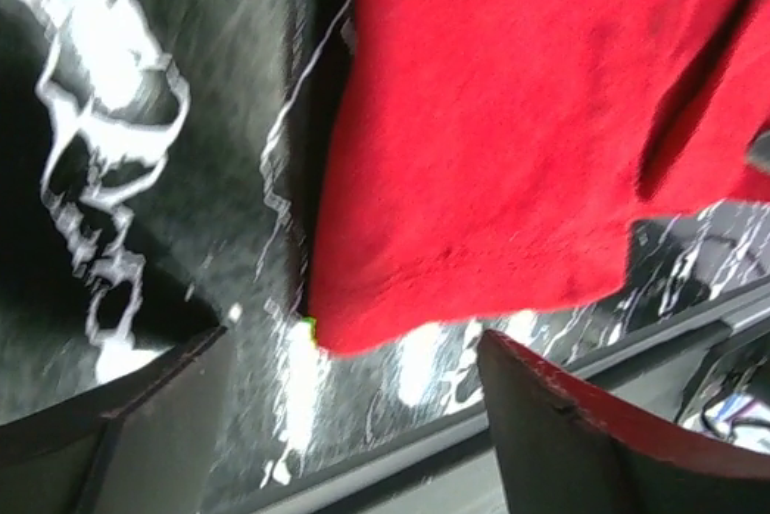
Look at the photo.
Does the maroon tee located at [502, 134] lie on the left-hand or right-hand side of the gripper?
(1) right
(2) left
(1)

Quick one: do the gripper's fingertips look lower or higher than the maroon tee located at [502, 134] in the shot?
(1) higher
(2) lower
(2)

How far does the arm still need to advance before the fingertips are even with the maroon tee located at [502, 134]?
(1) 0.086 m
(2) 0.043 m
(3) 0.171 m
(2)

